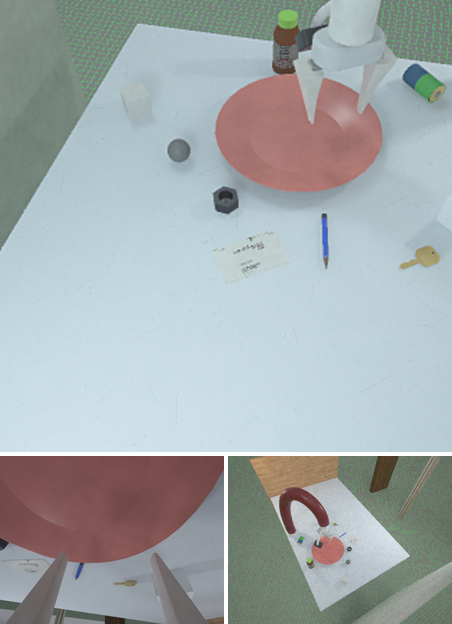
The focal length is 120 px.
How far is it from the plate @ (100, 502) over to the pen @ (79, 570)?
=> Just about 6.1 inches.
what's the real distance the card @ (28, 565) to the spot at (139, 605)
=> It comes to 14.8 inches.
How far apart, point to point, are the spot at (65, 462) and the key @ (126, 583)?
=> Around 10.4 inches, point to point.
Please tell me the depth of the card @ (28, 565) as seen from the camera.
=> Approximately 9.4 inches.
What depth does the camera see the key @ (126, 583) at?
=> The camera is 11.3 inches from the key @ (126, 583).
